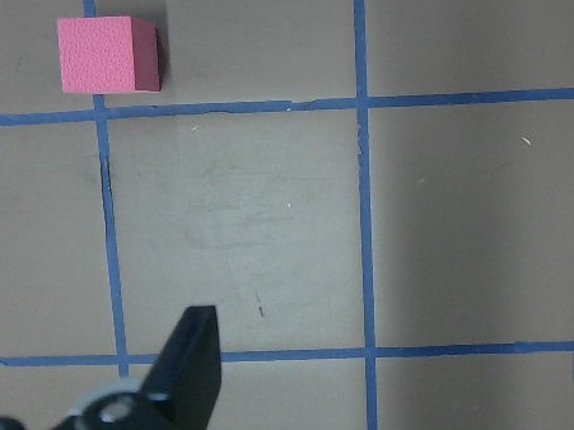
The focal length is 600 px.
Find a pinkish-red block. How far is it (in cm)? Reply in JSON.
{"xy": [107, 51], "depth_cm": 47.4}
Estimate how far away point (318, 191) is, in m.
0.547
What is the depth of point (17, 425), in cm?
9.6
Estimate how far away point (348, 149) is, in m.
0.541
